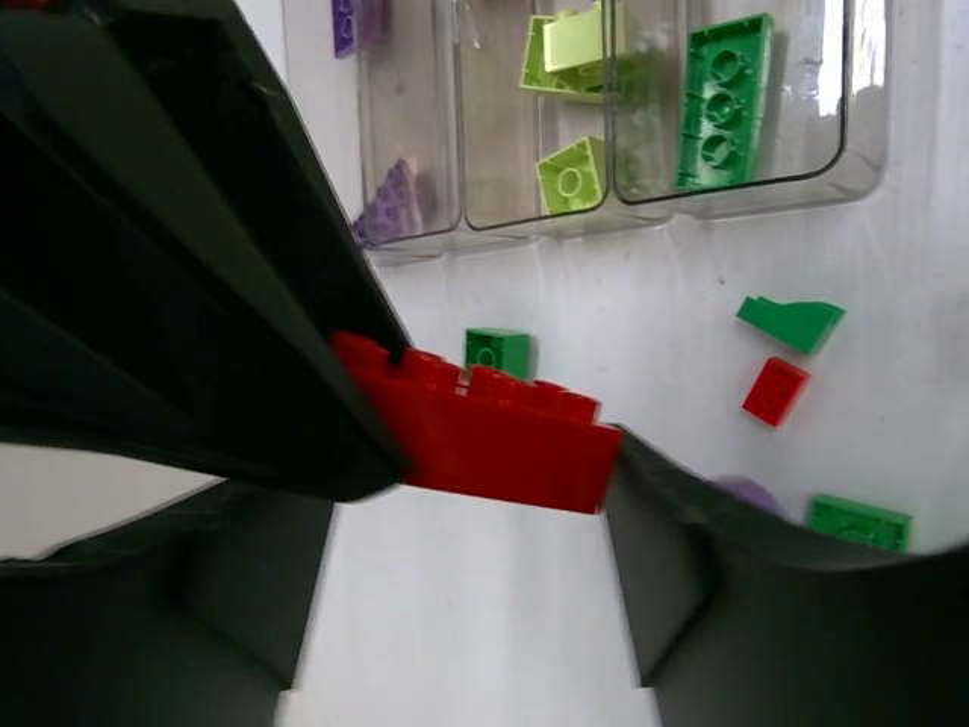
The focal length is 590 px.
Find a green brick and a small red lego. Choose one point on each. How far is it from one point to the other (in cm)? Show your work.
Green brick: pixel (500, 349), depth ≈ 32.9 cm
Small red lego: pixel (782, 382), depth ≈ 23.3 cm
Gap in the image plane ≈ 11.1 cm
Depth gap = 32.9 − 23.3 = 9.6 cm
Distance = √(gap in the image plane² + depth gap²) = √(11.1² + 9.6²) = 14.7 cm
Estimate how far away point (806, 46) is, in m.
0.224
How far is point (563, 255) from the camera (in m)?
0.313
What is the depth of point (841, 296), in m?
0.225
